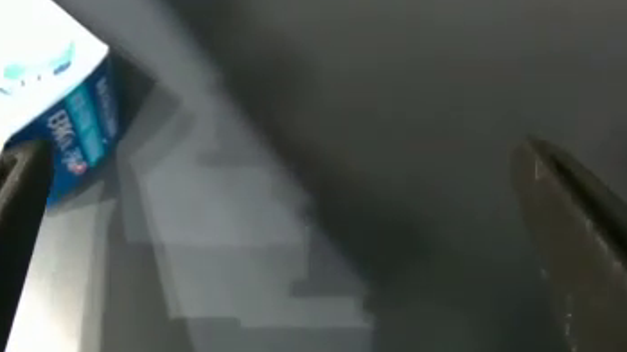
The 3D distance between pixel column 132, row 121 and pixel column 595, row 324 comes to 12.5 centimetres.
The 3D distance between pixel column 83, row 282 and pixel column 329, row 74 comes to 9.2 centimetres.
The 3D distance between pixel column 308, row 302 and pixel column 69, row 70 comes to 8.5 centimetres.
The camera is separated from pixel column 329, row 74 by 17.6 centimetres.
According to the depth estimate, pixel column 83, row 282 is 15.3 centimetres from the camera.
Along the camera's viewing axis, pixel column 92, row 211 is 15.9 centimetres out.
